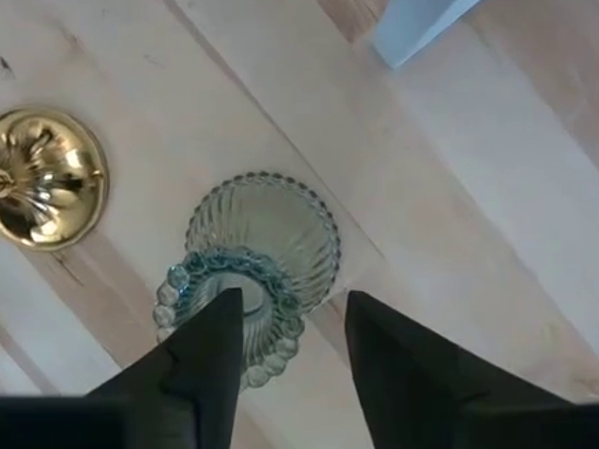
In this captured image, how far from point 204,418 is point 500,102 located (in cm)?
17.4

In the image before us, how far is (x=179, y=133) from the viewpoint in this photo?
7.60 inches

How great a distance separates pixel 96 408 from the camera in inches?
1.29

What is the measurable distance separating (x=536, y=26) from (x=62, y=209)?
0.690 ft

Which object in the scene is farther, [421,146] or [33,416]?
[421,146]

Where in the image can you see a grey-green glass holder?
(274, 243)

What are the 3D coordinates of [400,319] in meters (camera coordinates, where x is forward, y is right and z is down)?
(0.086, 0.019, 0.018)

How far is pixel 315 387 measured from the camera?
21.0 centimetres

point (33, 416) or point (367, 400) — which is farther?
point (367, 400)

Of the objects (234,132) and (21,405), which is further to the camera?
(234,132)

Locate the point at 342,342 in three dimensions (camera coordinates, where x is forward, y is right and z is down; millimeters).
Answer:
(207, 19, 54)

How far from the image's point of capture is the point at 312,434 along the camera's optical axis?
0.214 m

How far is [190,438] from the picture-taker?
0.054m

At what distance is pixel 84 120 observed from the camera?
0.193m

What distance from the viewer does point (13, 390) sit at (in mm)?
216

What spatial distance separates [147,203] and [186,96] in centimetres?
5.1

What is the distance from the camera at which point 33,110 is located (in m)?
0.189

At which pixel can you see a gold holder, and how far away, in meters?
[39, 175], 0.189 meters

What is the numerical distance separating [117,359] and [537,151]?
0.688ft
